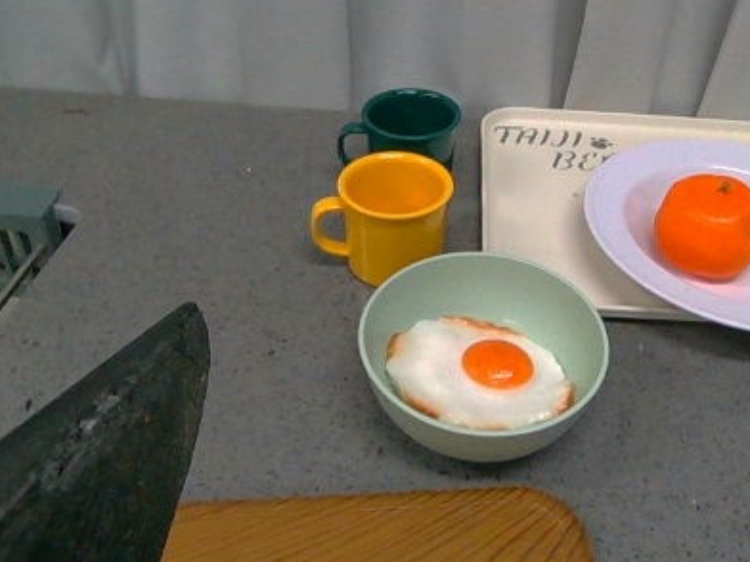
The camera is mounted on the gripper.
[request] tcp to the orange located at (x=708, y=218) along the approach axis, how far
[reply] 35.2cm
[request] lateral delta fingertips to the orange located at (x=708, y=218)
[reply] 16.3cm right
